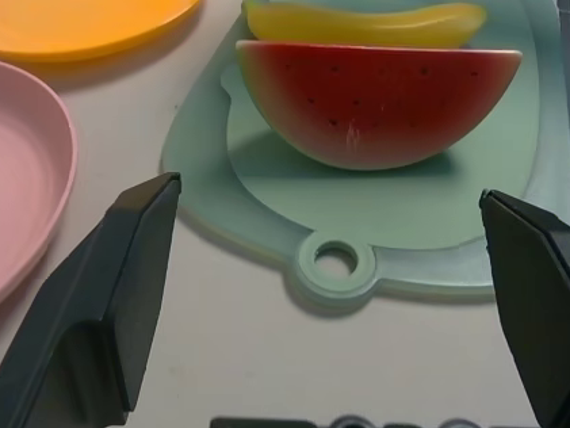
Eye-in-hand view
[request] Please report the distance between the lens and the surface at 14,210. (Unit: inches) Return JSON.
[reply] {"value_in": 9.7}
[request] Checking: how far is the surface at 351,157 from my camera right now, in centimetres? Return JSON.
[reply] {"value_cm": 25.1}
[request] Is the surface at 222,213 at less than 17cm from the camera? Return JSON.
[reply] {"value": false}
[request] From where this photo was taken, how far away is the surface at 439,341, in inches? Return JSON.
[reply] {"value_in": 8.3}
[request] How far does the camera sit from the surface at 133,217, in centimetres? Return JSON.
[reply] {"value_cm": 10.1}
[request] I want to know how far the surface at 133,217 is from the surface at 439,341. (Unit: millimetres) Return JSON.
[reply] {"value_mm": 149}
